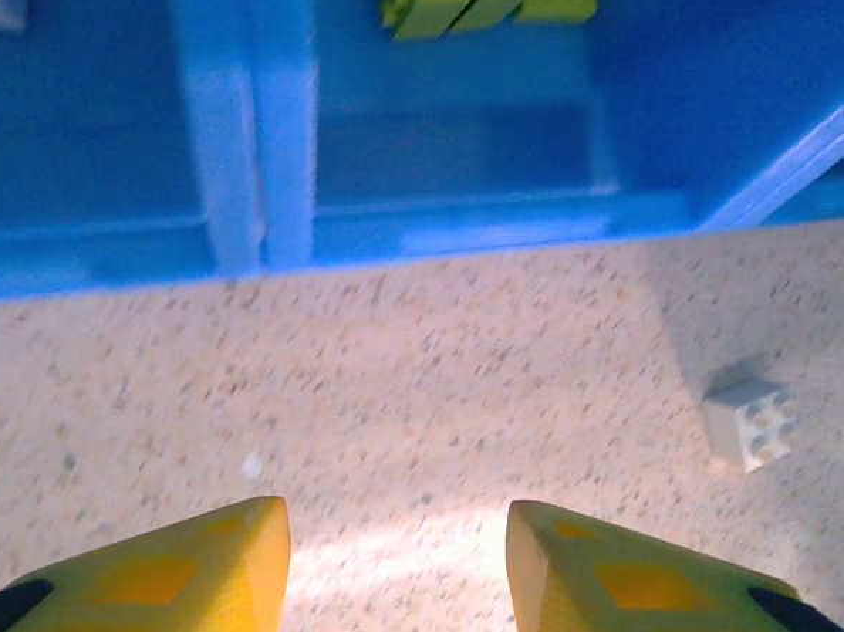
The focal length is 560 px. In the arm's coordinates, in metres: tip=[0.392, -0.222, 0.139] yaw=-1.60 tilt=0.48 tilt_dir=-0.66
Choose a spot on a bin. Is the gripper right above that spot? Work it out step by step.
Bin: at (97, 162)
Where the gripper would land: (303, 387)
Gap right in the image ≈ -0.068 m
Gap up in the image ≈ 0.081 m
Image right, in the arm's axes = (cos(yaw), sin(yaw)) = (cos(-1.60), sin(-1.60)) = (-0.029, -1.000)
Image up, in the arm's axes = (-sin(yaw), cos(yaw)) = (1.000, -0.029)
Move = gap right × image right + gap up × image up = -0.068 × (-0.029, -1.000) + 0.081 × (1.000, -0.029) = (0.083, 0.066) m
New position = tip + move = (0.392, -0.222) + (0.083, 0.066) = (0.475, -0.156) m
Distance to move = √(0.083² + 0.066²) = 0.106 m
Lined up (within 0.02 m)? 0.106 ≥ 0.02, so no
